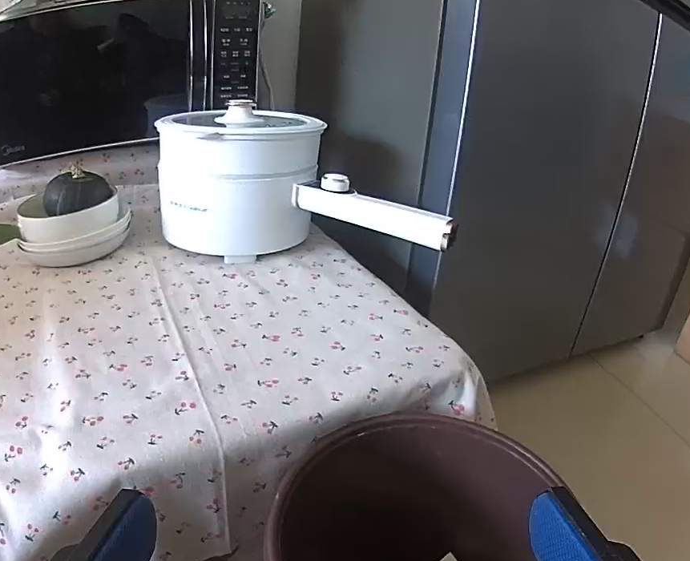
I want to know how far the point at (665, 346) is from the camera. Tell me briefly.
Answer:
The point at (665, 346) sits 113.4 cm from the camera.
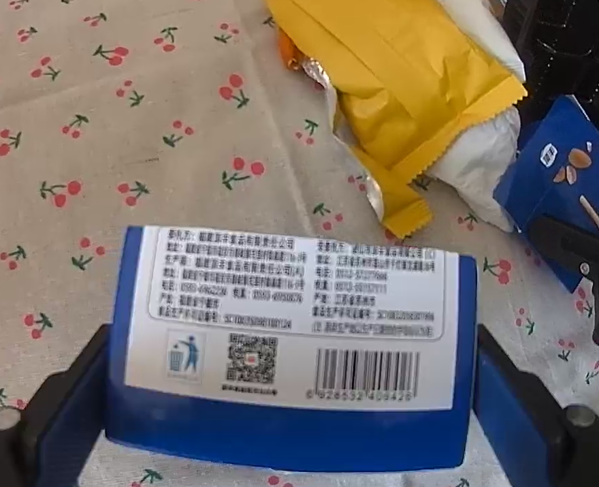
I want to know how far the point at (103, 420) is from the camera. Tell me briefly.
Answer:
The point at (103, 420) sits 8.9 cm from the camera.
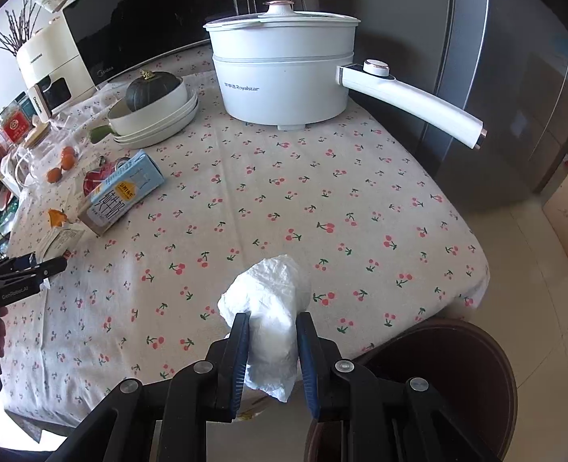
I want to know how far the point at (403, 83) is from the camera. Tell me briefly.
Answer:
The point at (403, 83) sits 25.4 cm from the camera.
